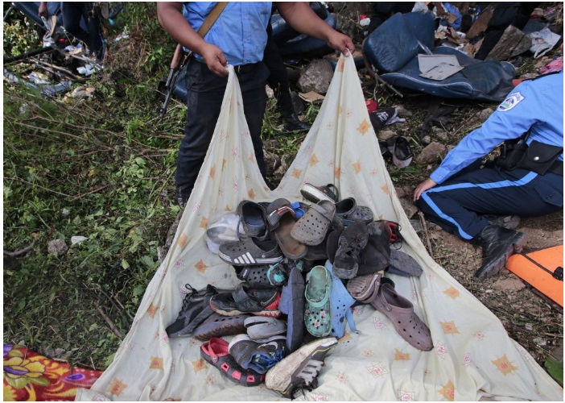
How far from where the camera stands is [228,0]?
5.57 ft

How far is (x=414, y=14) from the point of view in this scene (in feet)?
11.8

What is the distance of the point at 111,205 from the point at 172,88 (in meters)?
1.00

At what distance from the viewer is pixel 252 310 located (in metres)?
1.70

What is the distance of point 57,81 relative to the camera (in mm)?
3932

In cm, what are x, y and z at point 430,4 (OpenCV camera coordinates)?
(189, -252, 470)

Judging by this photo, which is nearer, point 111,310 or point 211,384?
point 211,384

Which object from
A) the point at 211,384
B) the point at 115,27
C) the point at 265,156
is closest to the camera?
the point at 211,384

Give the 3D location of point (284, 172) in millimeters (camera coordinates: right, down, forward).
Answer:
(15, -226, 2826)

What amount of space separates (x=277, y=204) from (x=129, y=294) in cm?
98

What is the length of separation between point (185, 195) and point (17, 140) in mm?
1692

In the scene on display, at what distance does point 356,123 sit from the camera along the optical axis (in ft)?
6.92

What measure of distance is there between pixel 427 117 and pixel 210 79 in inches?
82.7

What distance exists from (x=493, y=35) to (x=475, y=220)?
8.69 feet

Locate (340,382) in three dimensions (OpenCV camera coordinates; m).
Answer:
(0.23, 0.73, 1.47)

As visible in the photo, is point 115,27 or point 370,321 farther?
point 115,27

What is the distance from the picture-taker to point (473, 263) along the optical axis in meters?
2.15

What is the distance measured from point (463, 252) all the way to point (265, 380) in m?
1.42

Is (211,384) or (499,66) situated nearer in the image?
(211,384)

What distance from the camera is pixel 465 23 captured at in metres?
4.60

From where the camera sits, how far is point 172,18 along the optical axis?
1.67m

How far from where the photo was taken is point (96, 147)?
9.97 ft

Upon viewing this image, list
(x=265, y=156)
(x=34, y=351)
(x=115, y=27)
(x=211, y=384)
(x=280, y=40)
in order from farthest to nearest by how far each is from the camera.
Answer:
(x=115, y=27)
(x=280, y=40)
(x=265, y=156)
(x=34, y=351)
(x=211, y=384)
